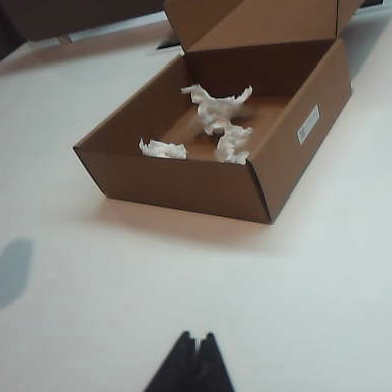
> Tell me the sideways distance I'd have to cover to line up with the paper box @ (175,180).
Left: 2.0 inches.
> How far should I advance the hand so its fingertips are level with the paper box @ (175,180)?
10.2 inches.
